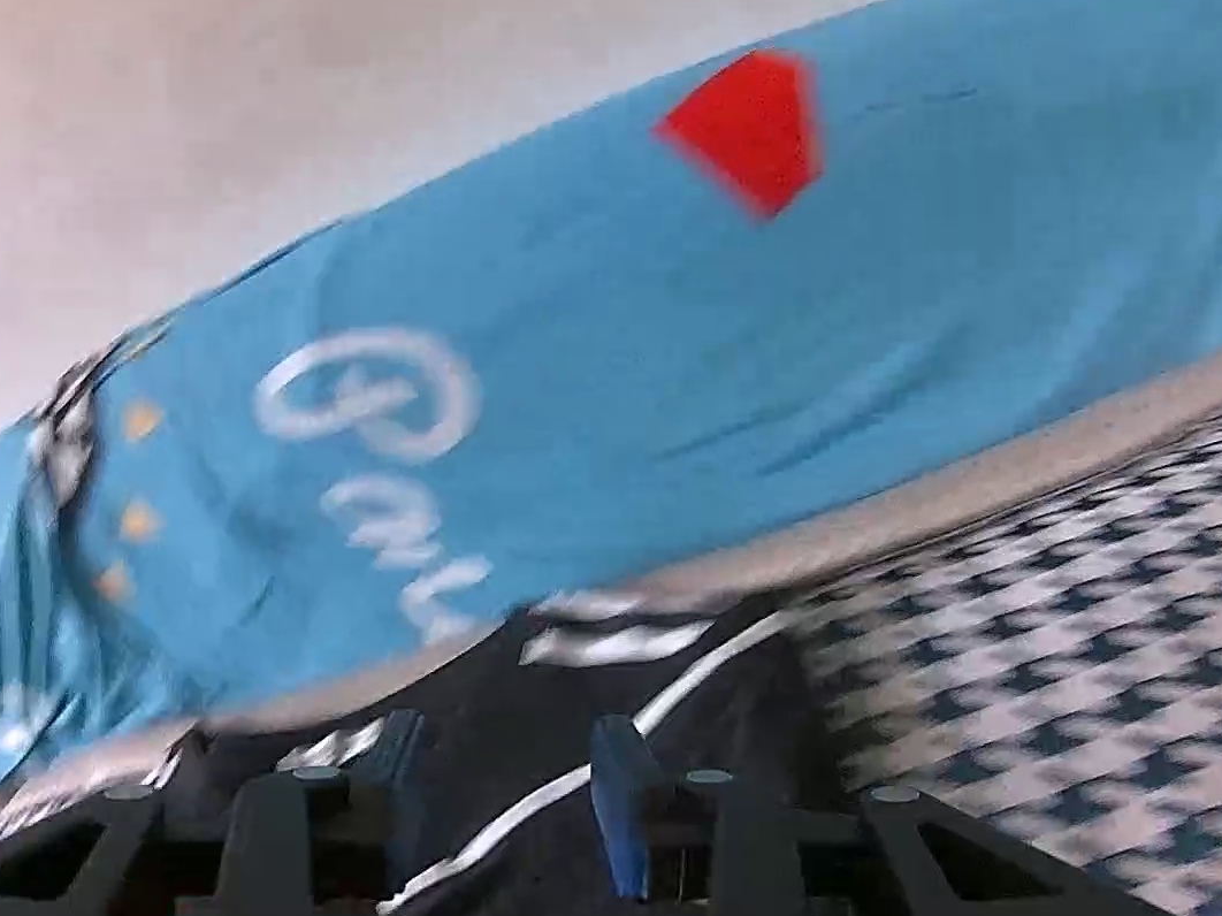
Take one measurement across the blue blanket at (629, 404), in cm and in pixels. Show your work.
Actual span ≈ 16.6 cm
Opposite edges: (534, 134), (683, 557)
Span in the image = √((683 - 534)² + (557 - 134)²) = 448 px
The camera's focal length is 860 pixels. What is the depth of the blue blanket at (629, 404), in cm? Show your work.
Distance = focal length × actual span / span in the image = 860 × 16.6 / 448 = 31.9 cm
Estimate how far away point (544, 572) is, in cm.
32.5
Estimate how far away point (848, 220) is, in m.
0.27
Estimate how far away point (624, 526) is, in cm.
31.2
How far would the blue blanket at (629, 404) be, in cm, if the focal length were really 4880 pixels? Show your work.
Distance = focal length × actual span / span in the image = 4880 × 16.6 / 448 = 180.8 cm
